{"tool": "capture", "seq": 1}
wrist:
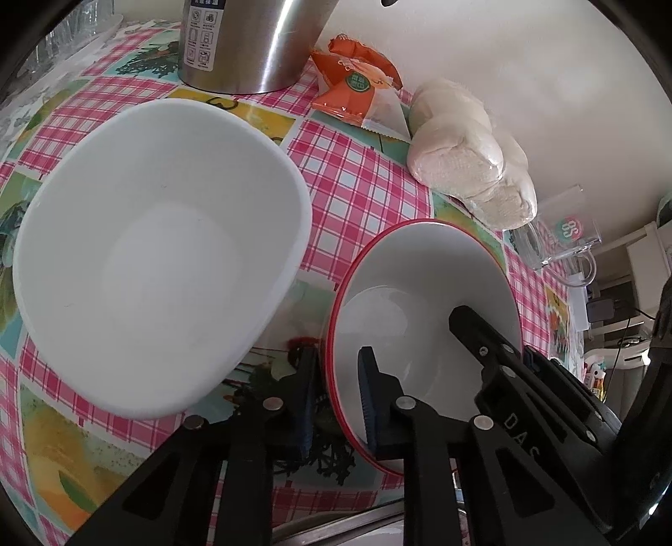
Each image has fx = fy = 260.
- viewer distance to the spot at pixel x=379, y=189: 18.0 centimetres
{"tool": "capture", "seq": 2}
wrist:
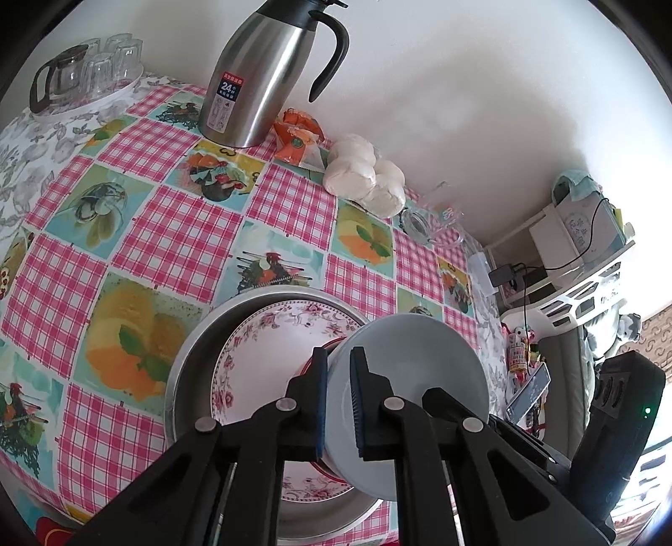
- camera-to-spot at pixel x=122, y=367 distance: 16.5 centimetres
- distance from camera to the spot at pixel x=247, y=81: 24.1 centimetres
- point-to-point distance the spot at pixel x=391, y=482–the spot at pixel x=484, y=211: 76.4 centimetres
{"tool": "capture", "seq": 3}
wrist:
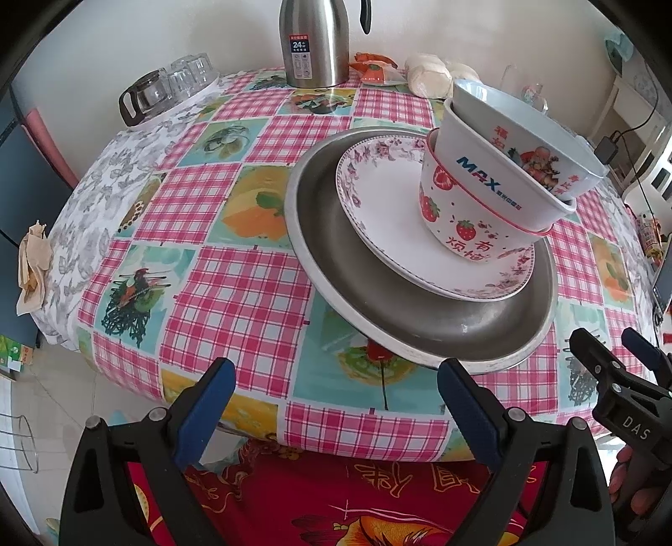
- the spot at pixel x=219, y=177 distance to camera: 27.8 centimetres
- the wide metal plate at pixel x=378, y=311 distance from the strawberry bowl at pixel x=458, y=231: 7.6 centimetres
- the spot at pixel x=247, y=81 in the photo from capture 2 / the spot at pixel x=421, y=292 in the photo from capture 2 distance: 42.5 centimetres
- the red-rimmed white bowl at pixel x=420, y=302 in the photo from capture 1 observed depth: 15.2 centimetres
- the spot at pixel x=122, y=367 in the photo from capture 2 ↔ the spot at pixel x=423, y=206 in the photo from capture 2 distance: 50.4 centimetres
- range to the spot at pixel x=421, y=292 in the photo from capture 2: 42.6 centimetres
